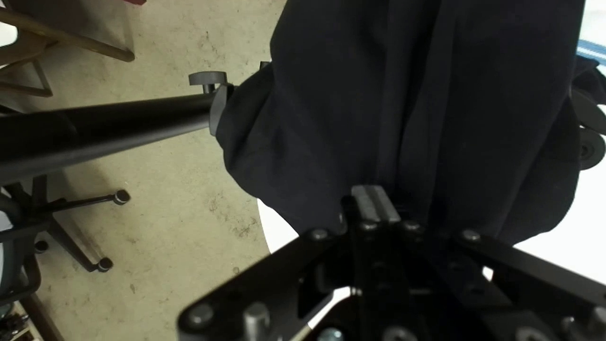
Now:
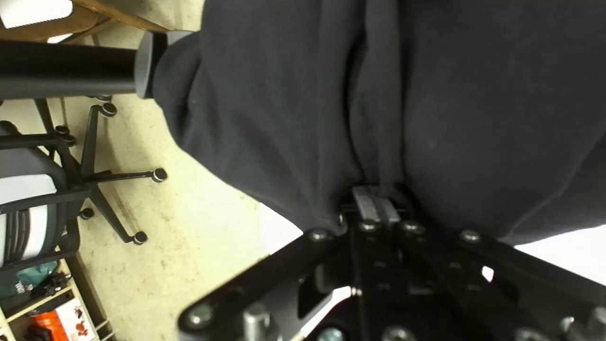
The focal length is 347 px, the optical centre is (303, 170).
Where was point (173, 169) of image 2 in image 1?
[136, 189]
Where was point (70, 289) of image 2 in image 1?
[28, 330]
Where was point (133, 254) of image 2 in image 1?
[98, 283]
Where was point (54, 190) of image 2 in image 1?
[10, 226]
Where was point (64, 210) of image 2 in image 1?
[22, 246]
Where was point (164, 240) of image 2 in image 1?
[132, 263]
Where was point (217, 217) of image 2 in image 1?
[188, 232]
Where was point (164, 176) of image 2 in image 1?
[126, 197]
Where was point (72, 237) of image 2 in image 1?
[30, 274]
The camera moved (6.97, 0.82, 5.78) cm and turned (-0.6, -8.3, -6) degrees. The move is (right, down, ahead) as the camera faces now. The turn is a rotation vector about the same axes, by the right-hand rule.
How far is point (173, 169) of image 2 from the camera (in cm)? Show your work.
Same point in image 1: (136, 189)
Lens distortion: small
Corrected for the turn = (136, 189) rotated by (0.6, 8.3, 6) degrees = (193, 170)
Disparity in x = 193 − 173 = 20 px
Pixels from centre = 193 − 303 = -110 px
Depth = (focal length × move right − pixels from centre × move ahead) / disparity = (347 × 6.97 − (-110) × 5.78) / 20 = (2418.59 − (-635.8)) / 20 = 3054.39 / 20 = 152.7 cm
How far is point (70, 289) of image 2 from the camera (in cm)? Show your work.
Same point in image 1: (28, 330)
Lens distortion: small
Corrected for the turn = (28, 330) rotated by (0.6, 8.3, 6) degrees = (90, 286)
Disparity in x = 90 − 70 = 20 px
Pixels from centre = 90 − 303 = -213 px
Depth = (focal length × move right − pixels from centre × move ahead) / disparity = (347 × 6.97 − (-213) × 5.78) / 20 = (2418.59 − (-1231.14)) / 20 = 3649.73 / 20 = 182.5 cm
